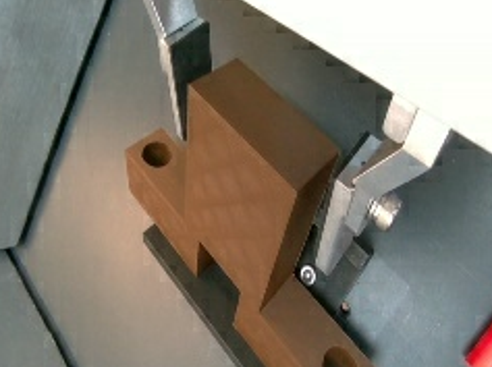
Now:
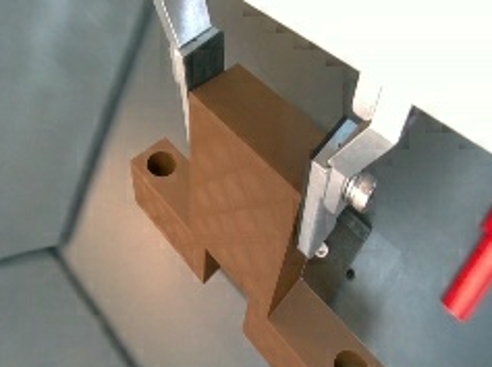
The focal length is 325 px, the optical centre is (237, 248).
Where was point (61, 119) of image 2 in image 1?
[16, 100]
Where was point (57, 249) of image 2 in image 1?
[12, 251]
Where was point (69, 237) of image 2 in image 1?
[27, 238]
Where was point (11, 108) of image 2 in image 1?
out of view
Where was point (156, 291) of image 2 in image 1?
[116, 309]
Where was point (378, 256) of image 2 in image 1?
[381, 289]
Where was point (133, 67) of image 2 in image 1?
[102, 46]
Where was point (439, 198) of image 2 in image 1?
[463, 219]
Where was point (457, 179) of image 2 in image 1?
[489, 196]
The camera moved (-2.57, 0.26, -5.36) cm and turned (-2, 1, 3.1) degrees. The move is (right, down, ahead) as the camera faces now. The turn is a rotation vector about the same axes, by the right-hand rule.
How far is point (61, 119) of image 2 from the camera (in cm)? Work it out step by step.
Match in image 1: (16, 100)
Lens distortion: small, but non-square pixels can throw off triangulation
Estimated depth: about 33.5 cm
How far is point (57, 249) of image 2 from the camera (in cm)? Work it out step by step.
Match in image 1: (12, 251)
Lens distortion: small
Without the rotation = (12, 251) rotated by (2, -1, -3.1) degrees = (4, 252)
Shift in x = 4 - 57 = -53 px
Pixels from centre = 4 - 237 = -233 px
Depth = (focal length * move right - pixels from centre * move ahead) / shift = (325 * (-2.57) - (-233) * (-5.36)) / (-53) = (-835.25 - 1248.88) / (-53) = -2084.13 / (-53) = 39.3 cm
